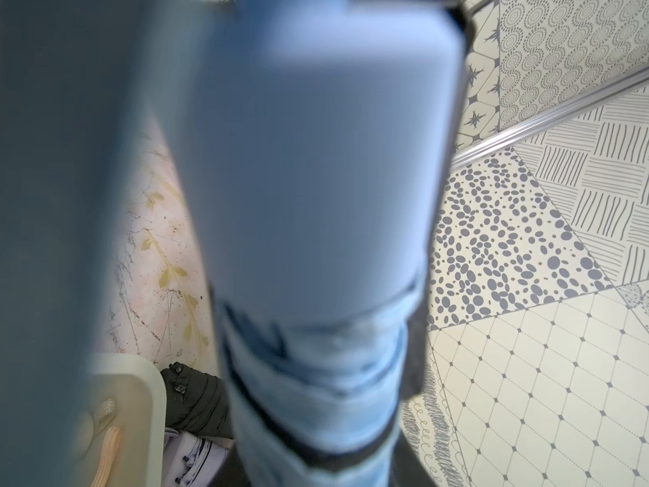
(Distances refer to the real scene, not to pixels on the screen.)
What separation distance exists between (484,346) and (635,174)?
0.453 m

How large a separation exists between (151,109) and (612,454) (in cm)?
68.4

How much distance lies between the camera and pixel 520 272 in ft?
1.957

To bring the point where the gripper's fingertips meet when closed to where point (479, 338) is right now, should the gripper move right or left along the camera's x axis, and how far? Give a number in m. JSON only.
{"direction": "right", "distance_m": 0.322}

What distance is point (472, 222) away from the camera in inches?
27.39

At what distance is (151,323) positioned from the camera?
13.40 inches

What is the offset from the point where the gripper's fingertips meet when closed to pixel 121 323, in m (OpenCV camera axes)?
(-0.234, 0.038, 0.214)

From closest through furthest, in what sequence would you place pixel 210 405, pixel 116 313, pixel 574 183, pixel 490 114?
pixel 116 313, pixel 210 405, pixel 574 183, pixel 490 114

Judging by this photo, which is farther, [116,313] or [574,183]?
[574,183]

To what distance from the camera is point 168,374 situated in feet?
1.034

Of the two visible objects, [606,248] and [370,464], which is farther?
[606,248]

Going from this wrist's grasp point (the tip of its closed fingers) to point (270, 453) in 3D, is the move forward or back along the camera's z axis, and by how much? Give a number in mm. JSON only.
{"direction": "back", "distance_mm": 35}

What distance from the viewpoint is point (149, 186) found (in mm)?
402

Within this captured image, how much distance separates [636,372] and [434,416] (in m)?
0.324

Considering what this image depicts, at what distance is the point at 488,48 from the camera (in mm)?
565

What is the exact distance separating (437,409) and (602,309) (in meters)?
0.342

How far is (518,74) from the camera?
0.617 metres

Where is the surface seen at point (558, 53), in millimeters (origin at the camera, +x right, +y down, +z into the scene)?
(500, -378, 590)

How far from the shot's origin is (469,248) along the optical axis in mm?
671

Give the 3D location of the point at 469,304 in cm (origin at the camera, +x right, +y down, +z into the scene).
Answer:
(31.9, 12.4, 61.6)

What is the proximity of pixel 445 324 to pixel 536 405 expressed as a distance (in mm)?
189

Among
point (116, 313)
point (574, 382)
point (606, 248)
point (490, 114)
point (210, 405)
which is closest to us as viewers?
point (116, 313)

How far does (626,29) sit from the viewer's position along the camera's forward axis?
56.5 cm

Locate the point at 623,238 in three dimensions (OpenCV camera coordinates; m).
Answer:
(0.572, -0.009, 0.539)

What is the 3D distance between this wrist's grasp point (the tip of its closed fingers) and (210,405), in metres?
0.306

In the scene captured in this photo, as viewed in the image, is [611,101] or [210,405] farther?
[611,101]

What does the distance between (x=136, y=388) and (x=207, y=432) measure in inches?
7.61
